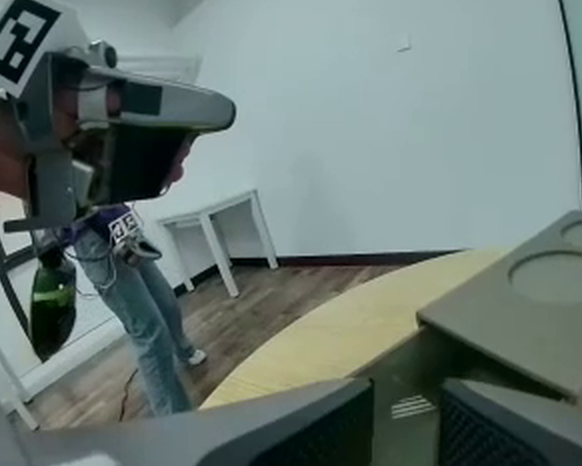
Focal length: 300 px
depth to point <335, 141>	77.9 inches
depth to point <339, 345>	11.9 inches
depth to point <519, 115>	46.5 inches
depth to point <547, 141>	44.2 inches
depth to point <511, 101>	46.7 inches
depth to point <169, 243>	113.1 inches
